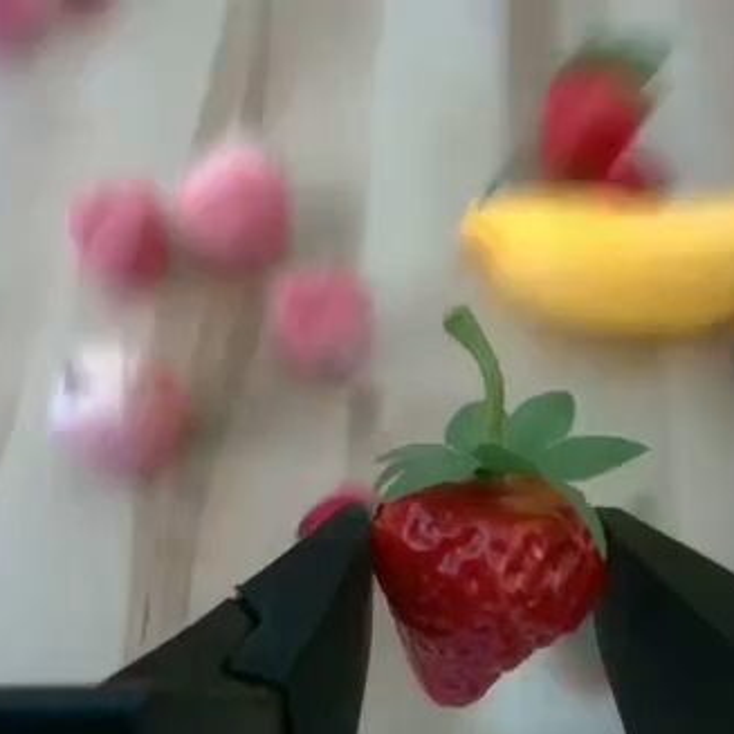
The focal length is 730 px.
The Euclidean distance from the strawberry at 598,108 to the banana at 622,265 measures 2.3 inches.
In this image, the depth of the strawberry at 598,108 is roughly 8.5 inches.
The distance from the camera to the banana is 7.5 inches.
